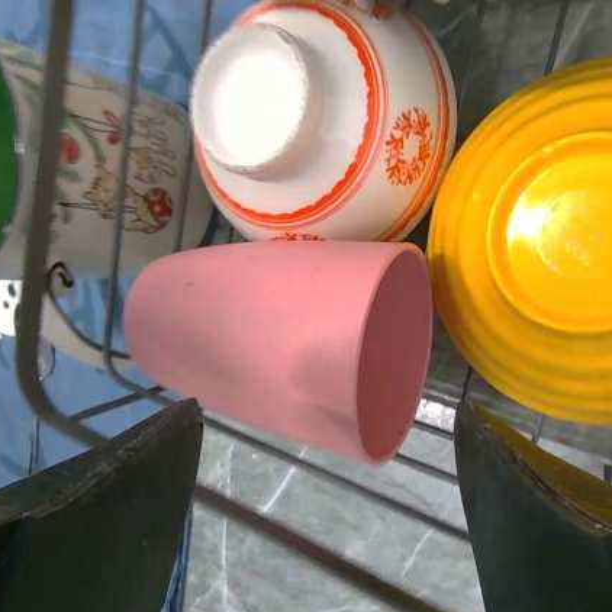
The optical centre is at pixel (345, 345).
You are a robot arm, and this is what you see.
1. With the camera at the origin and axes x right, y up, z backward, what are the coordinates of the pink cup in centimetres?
-1.4, 0.2, -17.5
